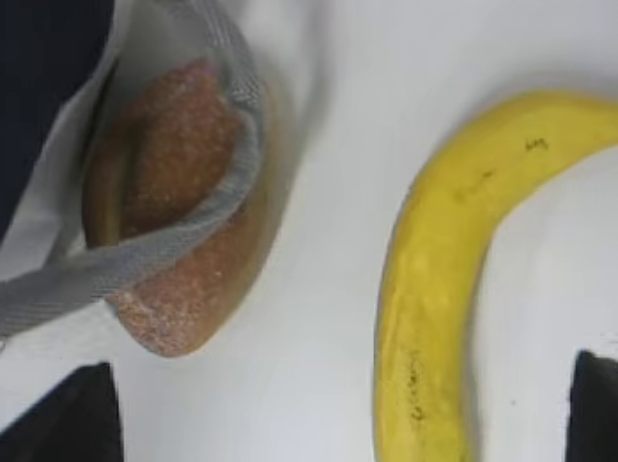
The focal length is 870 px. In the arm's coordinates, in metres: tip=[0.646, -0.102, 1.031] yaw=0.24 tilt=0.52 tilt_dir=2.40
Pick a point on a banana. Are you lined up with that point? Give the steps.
Banana: pixel (443, 330)
Going straight down, the gripper lands at: (509, 300)
Gap right in the image: about -0.021 m
Gap up in the image: about -0.009 m
Image right, in the arm's axes = (cos(yaw), sin(yaw)) = (cos(0.24), sin(0.24)) = (0.971, 0.238)
Image up, in the arm's axes = (-sin(yaw), cos(yaw)) = (-0.238, 0.971)
Move = gap right * image right + gap up * image up = -0.021 * (0.971, 0.238) + (-0.009) * (-0.238, 0.971) = (-0.018, -0.014) m
Goal = tip + move = (0.646, -0.102) + (-0.018, -0.014) = (0.628, -0.116) m
Distance to move = sqrt((-0.018)^2 + (-0.014)^2) = 0.023 m
Lined up (within 0.02 m)? 0.023 >= 0.02, so no
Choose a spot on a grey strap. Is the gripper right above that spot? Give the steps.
Grey strap: pixel (46, 284)
Going straight down, the gripper lands at: (509, 300)
Gap right in the image: about -0.119 m
Gap up in the image: about 0.013 m
Image right, in the arm's axes = (cos(yaw), sin(yaw)) = (cos(0.24), sin(0.24)) = (0.971, 0.238)
Image up, in the arm's axes = (-sin(yaw), cos(yaw)) = (-0.238, 0.971)
Move = gap right * image right + gap up * image up = -0.119 * (0.971, 0.238) + 0.013 * (-0.238, 0.971) = (-0.119, -0.016) m
Goal = tip + move = (0.646, -0.102) + (-0.119, -0.016) = (0.527, -0.118) m
Distance to move = sqrt((-0.119)^2 + (-0.016)^2) = 0.120 m
Lined up (within 0.02 m)? 0.120 >= 0.02, so no
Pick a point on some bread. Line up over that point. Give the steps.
Bread: pixel (200, 289)
Going straight down, the gripper lands at: (509, 300)
Gap right in the image: about -0.107 m
Gap up in the image: about 0.007 m
Image right, in the arm's axes = (cos(yaw), sin(yaw)) = (cos(0.24), sin(0.24)) = (0.971, 0.238)
Image up, in the arm's axes = (-sin(yaw), cos(yaw)) = (-0.238, 0.971)
Move = gap right * image right + gap up * image up = -0.107 * (0.971, 0.238) + 0.007 * (-0.238, 0.971) = (-0.106, -0.019) m
Goal = tip + move = (0.646, -0.102) + (-0.106, -0.019) = (0.540, -0.121) m
Distance to move = sqrt((-0.106)^2 + (-0.019)^2) = 0.108 m
Lined up to begin with (within 0.02 m)? 0.108 >= 0.02, so no
